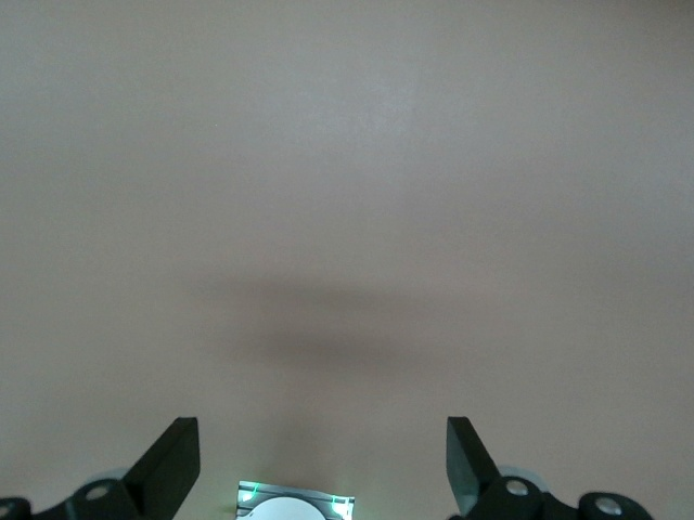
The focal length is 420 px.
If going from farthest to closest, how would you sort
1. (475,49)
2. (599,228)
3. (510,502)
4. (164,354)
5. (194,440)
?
(164,354), (599,228), (475,49), (194,440), (510,502)

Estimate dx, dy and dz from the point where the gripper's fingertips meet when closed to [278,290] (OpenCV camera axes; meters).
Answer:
(-0.098, -0.023, 0.468)

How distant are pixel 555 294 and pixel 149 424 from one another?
67.3 cm

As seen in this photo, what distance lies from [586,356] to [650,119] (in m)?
0.353

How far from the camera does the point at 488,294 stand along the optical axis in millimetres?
627

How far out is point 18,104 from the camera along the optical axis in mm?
588

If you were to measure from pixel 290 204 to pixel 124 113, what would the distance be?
0.868ft

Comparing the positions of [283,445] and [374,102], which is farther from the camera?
[283,445]

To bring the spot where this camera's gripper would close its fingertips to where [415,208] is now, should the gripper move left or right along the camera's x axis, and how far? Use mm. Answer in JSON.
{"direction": "right", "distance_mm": 104}

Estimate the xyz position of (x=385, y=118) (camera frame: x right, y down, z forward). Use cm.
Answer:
(4.9, -20.3, 58.2)

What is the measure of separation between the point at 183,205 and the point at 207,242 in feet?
0.206

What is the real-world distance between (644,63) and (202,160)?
24.44 inches

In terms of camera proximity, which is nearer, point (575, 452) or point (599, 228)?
point (599, 228)

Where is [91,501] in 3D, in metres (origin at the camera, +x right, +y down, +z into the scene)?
(-0.062, 0.057, 0.100)

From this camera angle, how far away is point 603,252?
2.006 feet

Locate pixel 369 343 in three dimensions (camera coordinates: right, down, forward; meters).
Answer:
(0.029, 0.122, 0.645)

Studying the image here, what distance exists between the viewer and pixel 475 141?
1.920ft

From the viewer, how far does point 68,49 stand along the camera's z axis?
57.2cm

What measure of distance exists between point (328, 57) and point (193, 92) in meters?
0.192

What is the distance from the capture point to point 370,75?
1.873ft

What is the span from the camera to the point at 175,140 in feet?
1.945

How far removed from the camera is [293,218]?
61.1 cm

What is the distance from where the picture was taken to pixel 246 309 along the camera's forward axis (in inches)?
25.14

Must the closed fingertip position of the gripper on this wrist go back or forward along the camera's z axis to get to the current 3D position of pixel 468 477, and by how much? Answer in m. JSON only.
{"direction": "back", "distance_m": 0.044}

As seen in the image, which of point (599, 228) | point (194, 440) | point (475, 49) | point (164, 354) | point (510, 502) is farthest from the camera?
point (164, 354)

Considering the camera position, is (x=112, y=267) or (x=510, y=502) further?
(x=112, y=267)

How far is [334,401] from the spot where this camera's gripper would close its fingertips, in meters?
0.524
